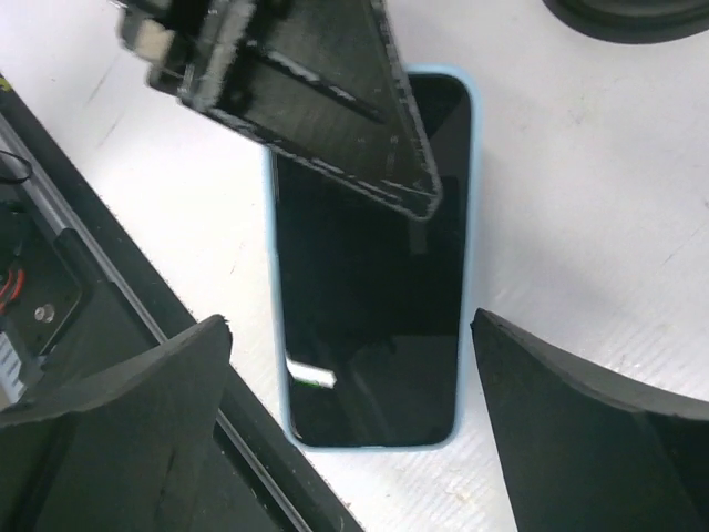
Seen from the camera, point <185, 207> lies at a depth of 11.5 in.
The additional distance from the camera to point <43, 71>, beyond point <229, 391>, is 4.2 in.
The distance between the lens and point <234, 220> is 10.9 in.
Comparing how far point <606, 317> and point <84, 213> are from the camera, the farther is point <84, 213>.
The actual distance between point <43, 71> and point <606, 317> is close to 18.3 in.
Point <431, 259> lies at roughly 6.0 in from the camera.
